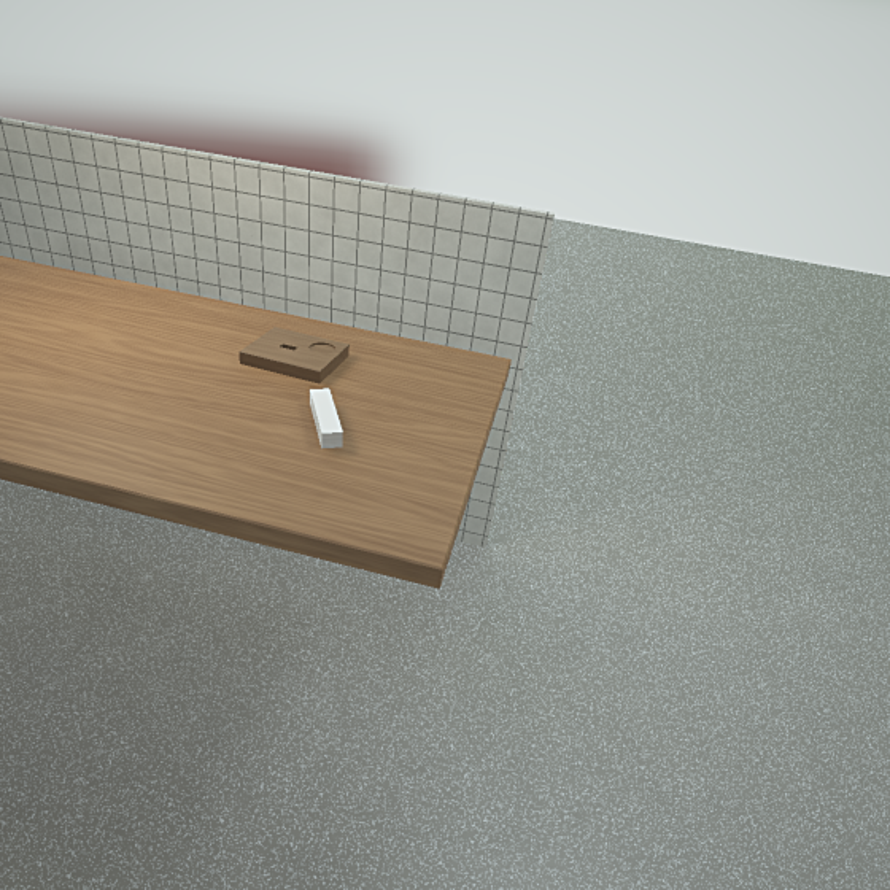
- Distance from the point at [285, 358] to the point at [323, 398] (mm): 129 millimetres
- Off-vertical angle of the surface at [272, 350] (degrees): 90 deg
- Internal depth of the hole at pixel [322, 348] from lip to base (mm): 3 millimetres
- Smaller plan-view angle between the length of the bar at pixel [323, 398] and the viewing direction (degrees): 21 deg
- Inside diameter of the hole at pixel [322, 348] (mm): 39 millimetres
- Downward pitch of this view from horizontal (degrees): 33 deg
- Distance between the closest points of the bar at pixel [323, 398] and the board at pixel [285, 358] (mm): 55 millimetres
